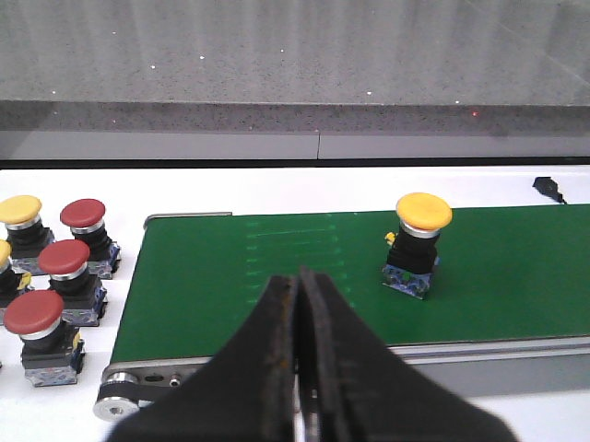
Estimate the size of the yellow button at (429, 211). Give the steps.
Real size ≈ 3.8 cm
Opposite edges: (397, 211), (451, 211)
Apparent size = 451 - 397 = 54 px
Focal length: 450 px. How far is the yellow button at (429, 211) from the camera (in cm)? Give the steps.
Distance = focal length × real size / apparent size = 450 × 3.8 / 54 = 31.7 cm
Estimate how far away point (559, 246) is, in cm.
40.0
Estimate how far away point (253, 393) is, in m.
0.063
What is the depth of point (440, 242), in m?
0.399
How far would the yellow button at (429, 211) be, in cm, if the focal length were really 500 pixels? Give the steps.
Distance = focal length × real size / apparent size = 500 × 3.8 / 54 = 35.2 cm
